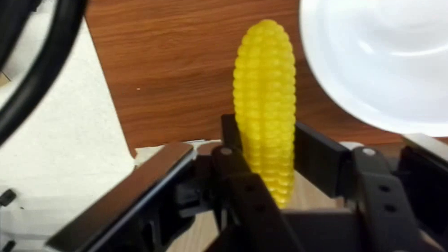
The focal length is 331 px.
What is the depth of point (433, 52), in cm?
28.1
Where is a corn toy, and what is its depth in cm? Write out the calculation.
Position in the image: (264, 75)
Edge pixels: (234, 112), (295, 114)
Size in pixels = √((295 - 234)² + (114 - 112)²) = 61 px
Real size ≈ 2.8 cm
Depth = focal length × real size / size in pixels = 331 × 2.8 / 61 = 15.2 cm
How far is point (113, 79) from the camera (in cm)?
36.3
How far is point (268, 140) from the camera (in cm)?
14.9
